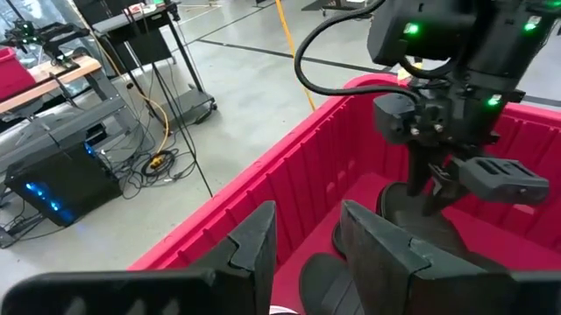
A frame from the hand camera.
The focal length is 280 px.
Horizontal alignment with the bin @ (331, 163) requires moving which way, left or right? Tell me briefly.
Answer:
Hmm, right.
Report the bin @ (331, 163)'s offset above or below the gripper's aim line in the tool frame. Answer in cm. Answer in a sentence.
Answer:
Move 10.1 centimeters down.
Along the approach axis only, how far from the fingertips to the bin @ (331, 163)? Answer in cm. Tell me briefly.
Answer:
Around 32.1 centimeters forward.
